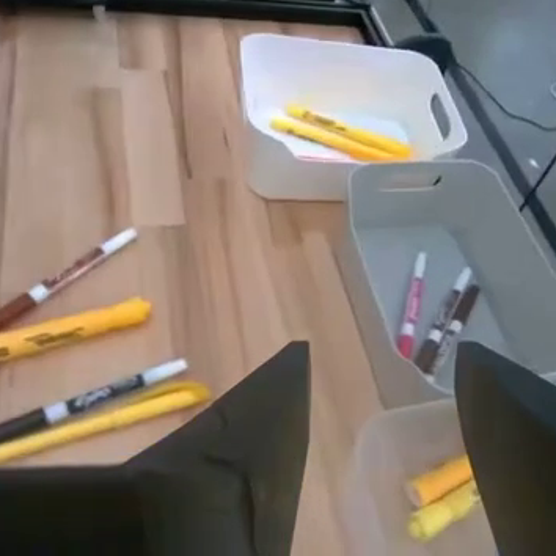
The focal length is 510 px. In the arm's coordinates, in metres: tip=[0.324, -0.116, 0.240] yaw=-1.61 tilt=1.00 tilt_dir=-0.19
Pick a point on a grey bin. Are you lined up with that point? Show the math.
Grey bin: pixel (435, 208)
Where the gripper would land if it went straight down: (260, 543)
Offset right in the picture ≈ 0.133 m
Offset up in the picture ≈ 0.278 m
Picture right, in the arm's axes = (cos(yaw), sin(yaw)) = (cos(-1.61), sin(-1.61)) = (-0.039, -0.999)
Picture up, in the arm's axes = (-sin(yaw), cos(yaw)) = (0.999, -0.039)
Move = offset right * picture right + offset up * picture up = 0.133 * (-0.039, -0.999) + 0.278 * (0.999, -0.039) = (0.273, -0.144) m
Goal = tip + move = (0.324, -0.116) + (0.273, -0.144) = (0.597, -0.260) m
Length of the move = sqrt(0.273^2 + (-0.144)^2) = 0.309 m
Lined up (within 0.02 m)? 0.309 >= 0.02, so no
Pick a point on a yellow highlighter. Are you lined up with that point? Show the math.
Yellow highlighter: pixel (21, 343)
Where the gripper would land if it went straight down: (260, 543)
Offset right in the picture ≈ -0.166 m
Offset up in the picture ≈ 0.108 m
Picture right, in the arm's axes = (cos(yaw), sin(yaw)) = (cos(-1.61), sin(-1.61)) = (-0.039, -0.999)
Picture up, in the arm's axes = (-sin(yaw), cos(yaw)) = (0.999, -0.039)
Move = offset right * picture right + offset up * picture up = -0.166 * (-0.039, -0.999) + 0.108 * (0.999, -0.039) = (0.114, 0.162) m
Goal = tip + move = (0.324, -0.116) + (0.114, 0.162) = (0.438, 0.046) m
Length of the move = sqrt(0.114^2 + 0.162^2) = 0.198 m
Lined up (within 0.02 m)? 0.198 >= 0.02, so no
